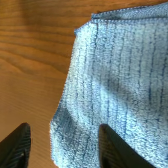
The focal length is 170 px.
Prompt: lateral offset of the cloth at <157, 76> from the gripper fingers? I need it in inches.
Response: It comes to 2.8 in right.

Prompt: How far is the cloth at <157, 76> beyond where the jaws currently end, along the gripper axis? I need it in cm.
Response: Close to 4.3 cm.

